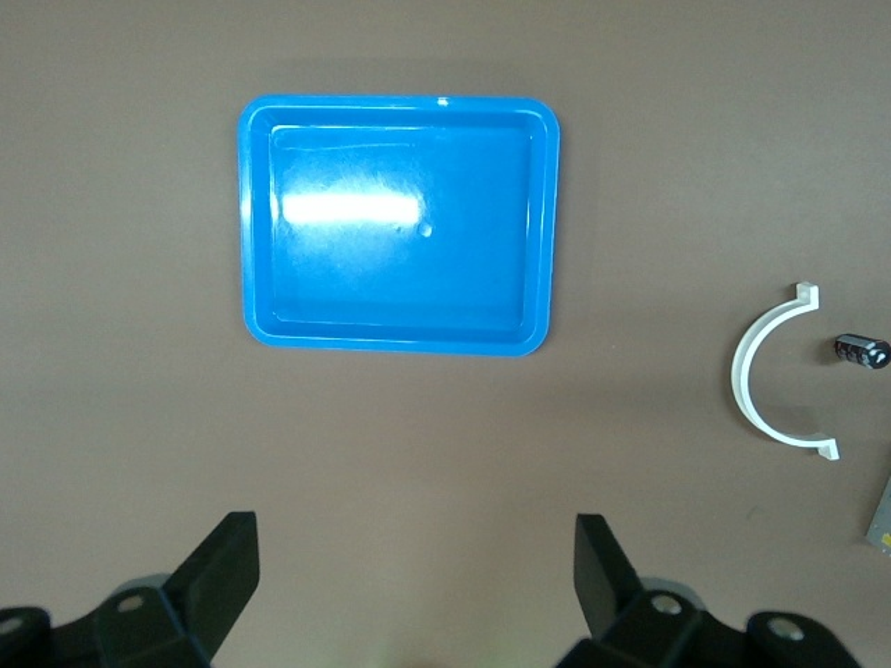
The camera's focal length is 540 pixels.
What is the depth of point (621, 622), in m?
0.101
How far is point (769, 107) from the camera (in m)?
0.552
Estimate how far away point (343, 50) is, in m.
0.564
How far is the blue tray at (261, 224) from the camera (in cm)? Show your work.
Real size ≈ 33.3 cm
Edge pixels: (241, 221), (554, 228)
Size in pixels = √((554 - 241)² + (228 - 221)²) = 313 px
Depth = focal length × real size / size in pixels = 540 × 33.3 / 313 = 57.5 cm
